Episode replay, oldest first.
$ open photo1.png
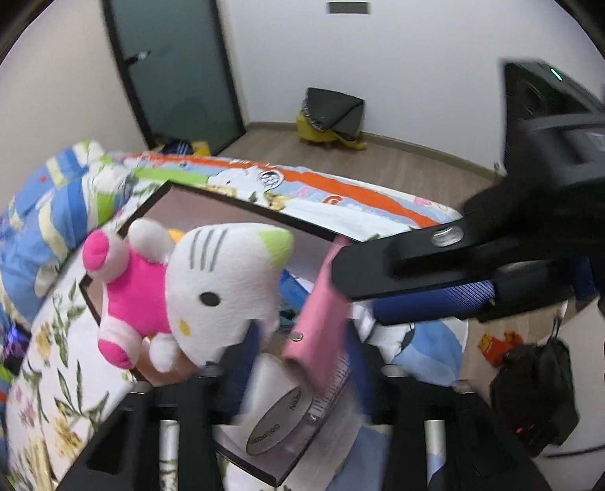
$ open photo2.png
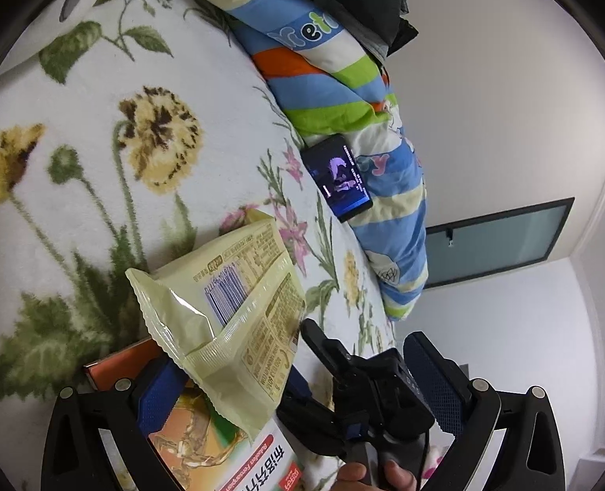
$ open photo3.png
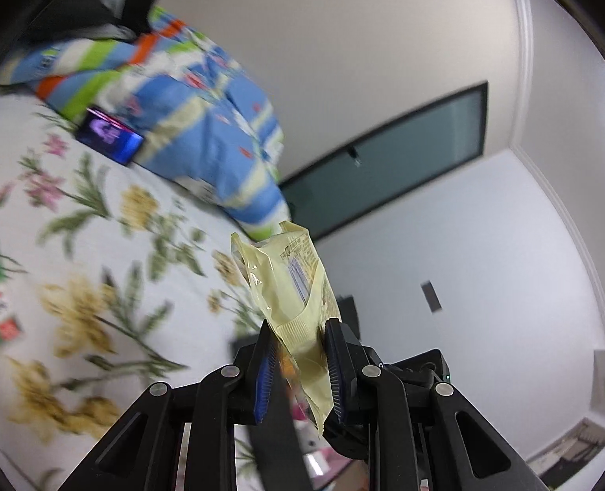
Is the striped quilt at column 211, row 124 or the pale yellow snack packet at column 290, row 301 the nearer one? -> The pale yellow snack packet
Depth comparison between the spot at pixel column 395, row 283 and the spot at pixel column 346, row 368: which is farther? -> The spot at pixel column 395, row 283
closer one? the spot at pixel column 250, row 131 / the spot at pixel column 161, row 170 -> The spot at pixel column 161, row 170
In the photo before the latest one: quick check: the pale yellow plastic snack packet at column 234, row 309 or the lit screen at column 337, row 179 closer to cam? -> The pale yellow plastic snack packet
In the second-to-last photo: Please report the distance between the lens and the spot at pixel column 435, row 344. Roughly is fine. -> 1.77 metres
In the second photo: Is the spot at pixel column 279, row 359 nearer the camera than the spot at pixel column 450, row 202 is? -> Yep
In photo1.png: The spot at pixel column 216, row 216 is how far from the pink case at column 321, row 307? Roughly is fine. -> 0.21 metres
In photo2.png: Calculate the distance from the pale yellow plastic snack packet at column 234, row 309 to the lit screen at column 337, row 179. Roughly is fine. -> 0.32 metres
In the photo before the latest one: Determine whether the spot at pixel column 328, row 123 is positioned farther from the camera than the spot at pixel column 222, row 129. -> Yep
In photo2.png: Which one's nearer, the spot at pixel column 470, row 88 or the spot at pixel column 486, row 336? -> The spot at pixel column 470, row 88
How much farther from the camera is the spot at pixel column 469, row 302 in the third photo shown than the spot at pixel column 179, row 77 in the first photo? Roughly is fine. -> 0.44 metres
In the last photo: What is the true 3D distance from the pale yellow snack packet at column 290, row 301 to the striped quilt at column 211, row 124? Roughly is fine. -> 0.48 metres
